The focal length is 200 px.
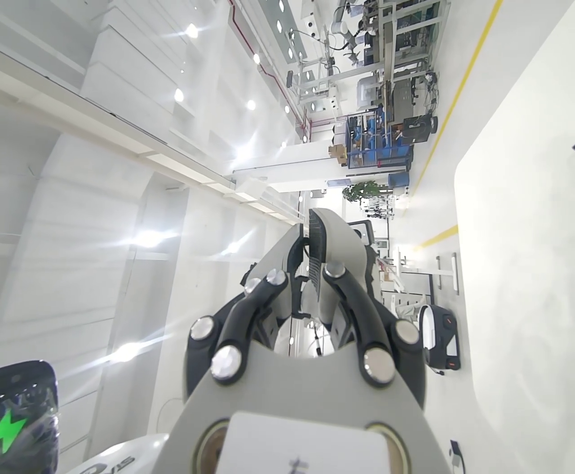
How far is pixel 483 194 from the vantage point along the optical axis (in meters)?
0.424

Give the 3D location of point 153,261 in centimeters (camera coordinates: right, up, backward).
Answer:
(-285.2, -75.1, -377.0)

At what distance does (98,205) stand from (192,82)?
9.782 feet

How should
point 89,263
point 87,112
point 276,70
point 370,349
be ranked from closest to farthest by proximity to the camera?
point 370,349
point 87,112
point 89,263
point 276,70

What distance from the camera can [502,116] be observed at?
14.29 inches

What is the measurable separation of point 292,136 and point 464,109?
5.323 meters

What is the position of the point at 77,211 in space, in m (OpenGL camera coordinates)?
(-3.156, 0.140, -2.770)

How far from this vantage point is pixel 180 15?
3.483m

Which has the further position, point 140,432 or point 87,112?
point 140,432

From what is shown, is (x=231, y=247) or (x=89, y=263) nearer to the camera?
(x=89, y=263)

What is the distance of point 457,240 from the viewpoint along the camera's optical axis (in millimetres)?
2375

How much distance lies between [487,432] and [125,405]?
517.2 centimetres

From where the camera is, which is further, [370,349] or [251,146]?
[251,146]

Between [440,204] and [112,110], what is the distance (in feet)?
16.131

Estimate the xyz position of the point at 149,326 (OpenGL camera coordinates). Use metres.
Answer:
(-2.904, -1.966, -3.748)

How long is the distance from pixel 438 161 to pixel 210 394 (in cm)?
369.7

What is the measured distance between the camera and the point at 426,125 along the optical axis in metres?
3.213

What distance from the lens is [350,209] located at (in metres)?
7.106

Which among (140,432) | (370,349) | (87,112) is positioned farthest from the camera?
(140,432)

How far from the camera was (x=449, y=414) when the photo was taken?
2.537m

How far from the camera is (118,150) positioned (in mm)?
3145

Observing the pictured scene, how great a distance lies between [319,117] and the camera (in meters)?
6.833

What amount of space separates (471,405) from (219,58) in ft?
22.273
